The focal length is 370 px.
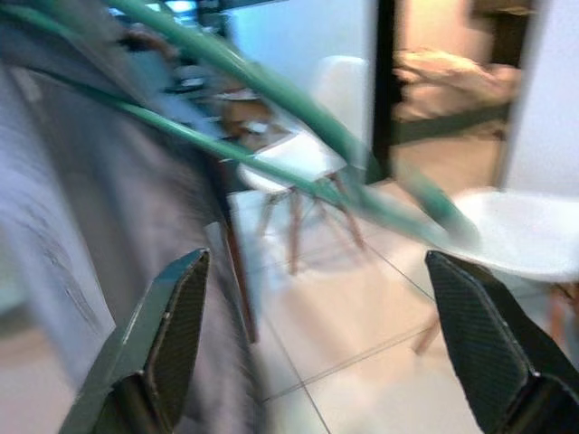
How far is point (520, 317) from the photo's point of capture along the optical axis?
0.078 metres

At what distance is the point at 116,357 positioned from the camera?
0.071 m

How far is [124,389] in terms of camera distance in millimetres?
67

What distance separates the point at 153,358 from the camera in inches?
2.78

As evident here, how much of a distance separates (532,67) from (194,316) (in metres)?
1.222

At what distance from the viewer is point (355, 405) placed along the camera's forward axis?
92.4 cm

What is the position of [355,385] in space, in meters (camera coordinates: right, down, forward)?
(0.173, 0.457, 0.964)

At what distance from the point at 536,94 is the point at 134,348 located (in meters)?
1.235

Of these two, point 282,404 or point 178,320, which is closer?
point 178,320

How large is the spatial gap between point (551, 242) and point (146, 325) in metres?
0.985

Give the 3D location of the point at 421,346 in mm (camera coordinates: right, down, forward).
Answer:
(363, 369, 1006)

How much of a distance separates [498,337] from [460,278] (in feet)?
0.062

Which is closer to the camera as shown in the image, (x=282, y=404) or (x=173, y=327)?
(x=173, y=327)

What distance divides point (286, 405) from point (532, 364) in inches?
39.32

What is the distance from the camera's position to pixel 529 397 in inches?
2.64

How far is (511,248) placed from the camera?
2.687 ft

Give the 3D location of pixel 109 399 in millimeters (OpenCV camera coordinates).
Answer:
(-32, 33, 65)

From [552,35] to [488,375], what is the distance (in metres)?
1.185

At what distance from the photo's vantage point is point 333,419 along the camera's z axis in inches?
35.57

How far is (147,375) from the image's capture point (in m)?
0.068
